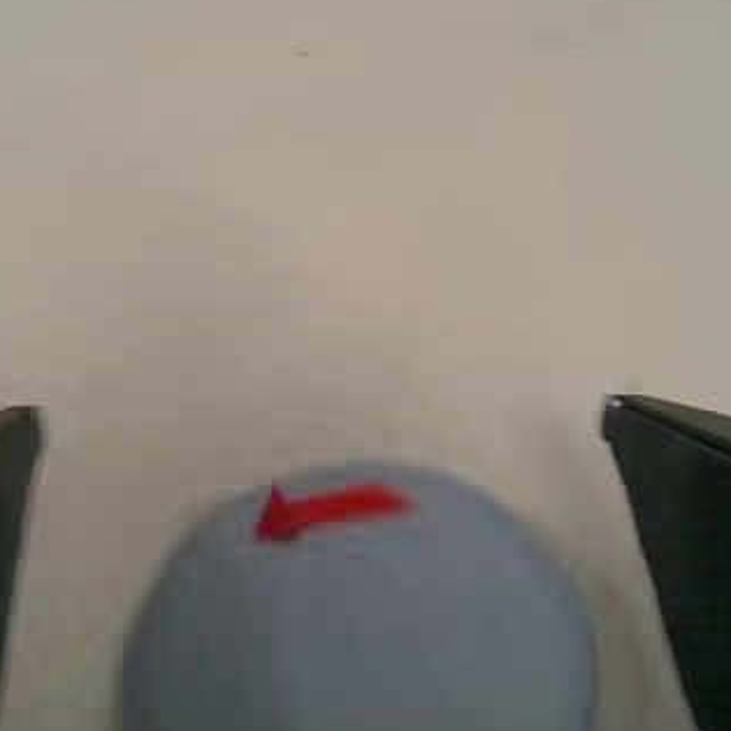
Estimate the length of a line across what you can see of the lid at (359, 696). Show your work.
True size ≈ 4.8 cm
Endpoints: (121, 696), (599, 696)
Size in pixels = 599 − 121 = 478 px
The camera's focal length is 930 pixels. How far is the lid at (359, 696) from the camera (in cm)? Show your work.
Depth = focal length × true size ÷ size in pixels = 930 × 4.8 ÷ 478 = 9.3 cm
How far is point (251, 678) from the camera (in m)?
0.091
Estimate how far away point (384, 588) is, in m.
0.096
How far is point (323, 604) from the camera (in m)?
0.095
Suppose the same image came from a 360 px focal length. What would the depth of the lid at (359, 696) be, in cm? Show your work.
Depth = focal length × true size ÷ size in pixels = 360 × 4.8 ÷ 478 = 3.6 cm
